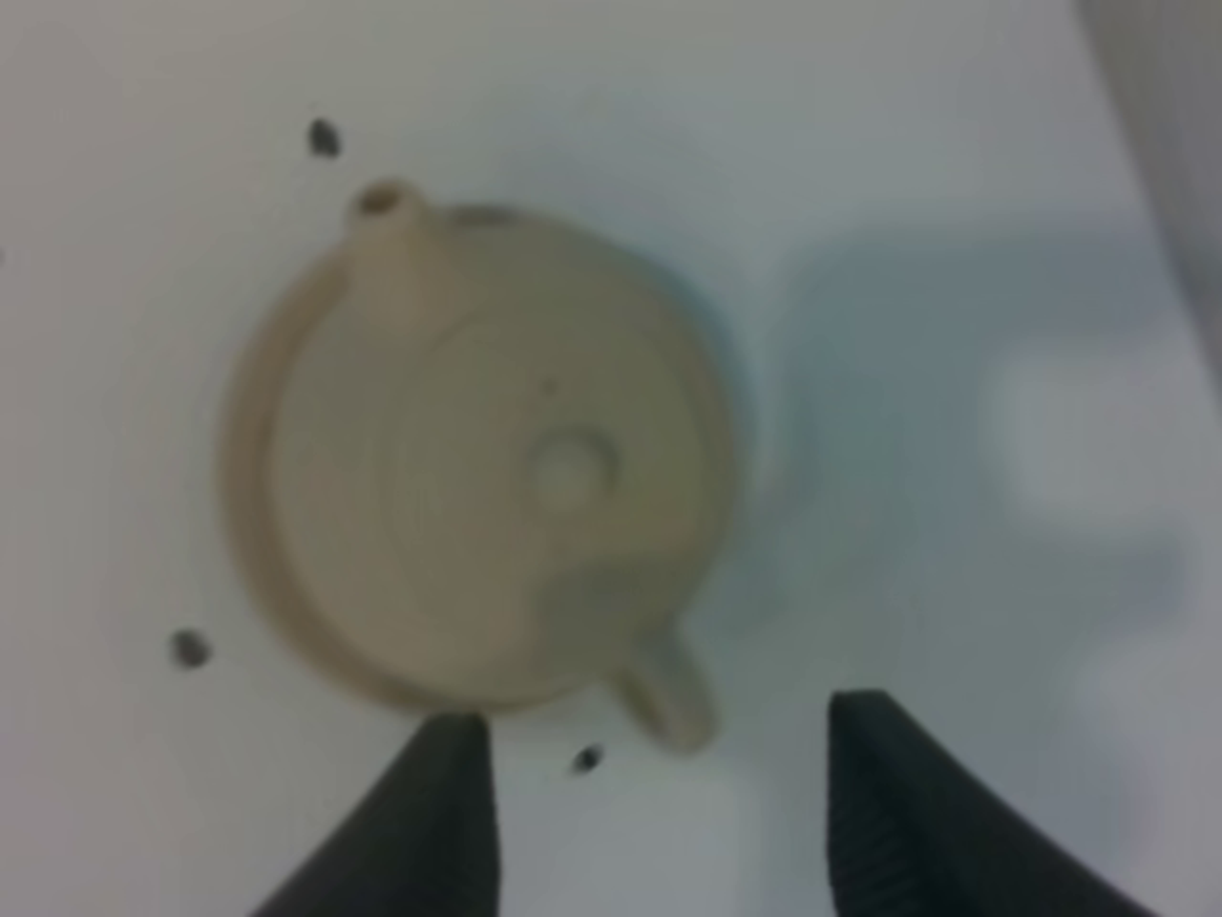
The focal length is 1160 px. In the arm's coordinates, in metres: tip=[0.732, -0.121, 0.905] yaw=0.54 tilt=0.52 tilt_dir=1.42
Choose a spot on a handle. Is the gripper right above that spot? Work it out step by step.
Handle: pixel (663, 686)
Spot straight below the gripper: (377, 590)
Gap right in the image ≈ 0.068 m
Gap up in the image ≈ -0.024 m
Image right, in the arm's axes = (cos(yaw), sin(yaw)) = (cos(0.54), sin(0.54)) = (0.858, 0.514)
Image up, in the arm's axes = (-sin(yaw), cos(yaw)) = (-0.514, 0.858)
Move = gap right * image right + gap up * image up = 0.068 * (0.858, 0.514) + (-0.024) * (-0.514, 0.858) = (0.071, 0.014) m
New position = tip + move = (0.732, -0.121) + (0.071, 0.014) = (0.803, -0.107) m
Distance to move = sqrt(0.071^2 + 0.014^2) = 0.072 m
Lined up (within 0.02 m)? 0.072 >= 0.02, so no
